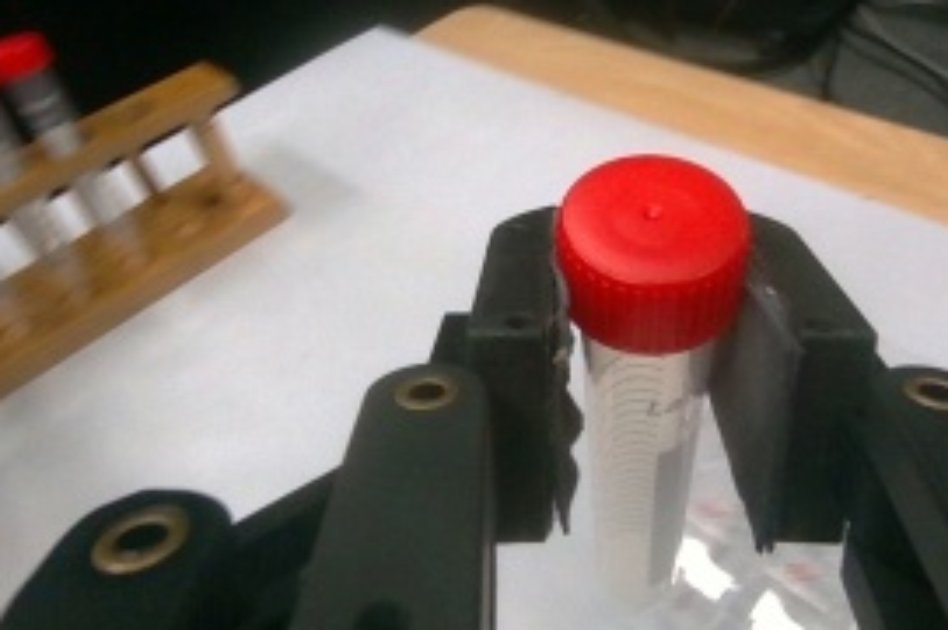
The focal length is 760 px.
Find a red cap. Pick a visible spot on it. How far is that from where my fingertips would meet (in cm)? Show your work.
Where the fingertips would meet: at (622, 277), depth ~ 11.2 cm
Red cap: at (652, 218), depth ~ 7.2 cm
Forward = object depth - fingertip depth = 7.2 - 11.2 = -4.0 cm
Right of the fingertips ~ 0.0 cm
Down from the fingertips ~ -0.8 cm
Straight-line distance = sqrt(forward**2 + right**2 + down**2) = sqrt((-4.0)**2 + 0.0**2 + (-0.8)**2) = 4.1 cm
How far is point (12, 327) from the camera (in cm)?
35.8
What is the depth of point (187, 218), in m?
0.409
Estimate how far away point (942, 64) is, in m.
1.614
